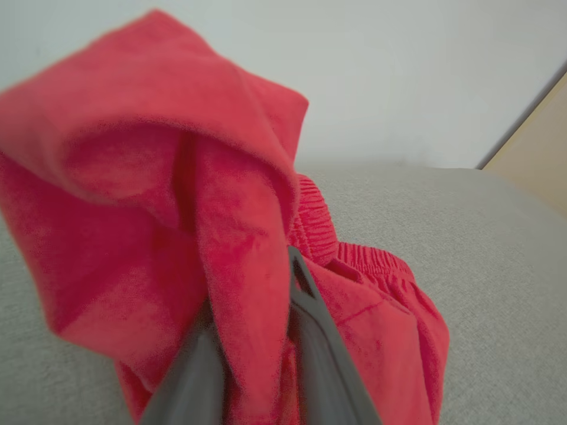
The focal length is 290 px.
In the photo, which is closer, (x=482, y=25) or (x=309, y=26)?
(x=309, y=26)

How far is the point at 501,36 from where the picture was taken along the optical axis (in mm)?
509

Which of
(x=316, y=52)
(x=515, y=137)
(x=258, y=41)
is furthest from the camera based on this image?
(x=515, y=137)

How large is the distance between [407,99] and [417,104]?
3.3cm

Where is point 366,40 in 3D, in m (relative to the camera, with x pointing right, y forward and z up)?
(0.110, 0.405, 0.231)

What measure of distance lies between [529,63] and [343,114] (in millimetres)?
442

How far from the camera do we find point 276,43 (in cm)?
35.4

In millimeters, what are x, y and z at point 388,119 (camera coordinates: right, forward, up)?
(184, 530, 164)

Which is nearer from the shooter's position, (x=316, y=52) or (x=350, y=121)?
(x=316, y=52)

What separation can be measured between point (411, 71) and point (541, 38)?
30.6 cm

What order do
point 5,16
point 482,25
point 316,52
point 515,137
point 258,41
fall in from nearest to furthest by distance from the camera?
point 5,16
point 258,41
point 316,52
point 482,25
point 515,137

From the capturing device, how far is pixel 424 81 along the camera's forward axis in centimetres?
50.6

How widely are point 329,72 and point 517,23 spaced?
371 millimetres

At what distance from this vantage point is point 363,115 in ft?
1.622

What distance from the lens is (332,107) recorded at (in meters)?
0.452

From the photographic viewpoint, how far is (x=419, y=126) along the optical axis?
583 millimetres

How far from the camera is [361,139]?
53.1 centimetres

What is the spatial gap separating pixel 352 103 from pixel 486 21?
0.253 meters

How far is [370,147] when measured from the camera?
0.556 m

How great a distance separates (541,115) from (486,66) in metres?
0.324

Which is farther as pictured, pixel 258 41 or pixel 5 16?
pixel 258 41

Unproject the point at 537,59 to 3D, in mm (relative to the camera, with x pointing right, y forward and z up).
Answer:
(509, 595, 308)

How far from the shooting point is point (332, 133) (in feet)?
1.605
